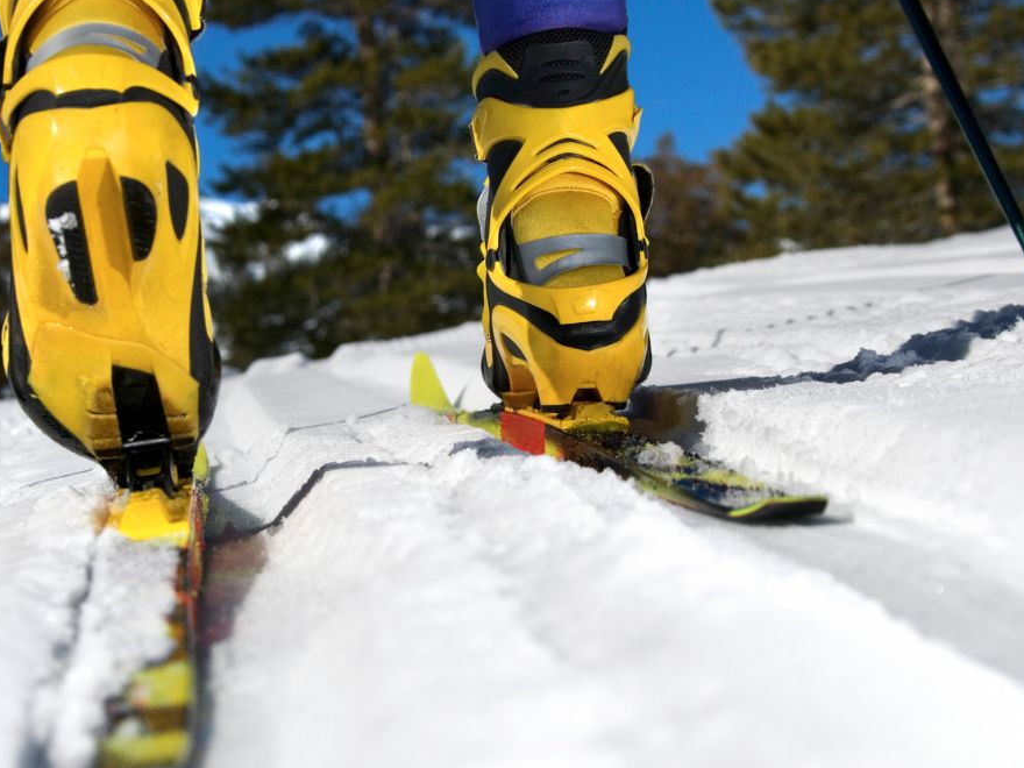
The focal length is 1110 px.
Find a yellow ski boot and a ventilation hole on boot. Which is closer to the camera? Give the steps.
Yellow ski boot: pixel (562, 225), depth ≈ 74.8 cm
Ventilation hole on boot: pixel (71, 242), depth ≈ 53.3 cm
Depths: 53.3 < 74.8
Closer to the camera: ventilation hole on boot
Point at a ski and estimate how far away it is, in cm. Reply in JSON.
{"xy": [623, 455], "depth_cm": 66.5}
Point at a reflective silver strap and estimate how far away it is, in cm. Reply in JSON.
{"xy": [98, 38], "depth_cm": 55.7}
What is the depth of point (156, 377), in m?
0.564
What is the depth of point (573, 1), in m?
0.776
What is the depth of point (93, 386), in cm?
55.8
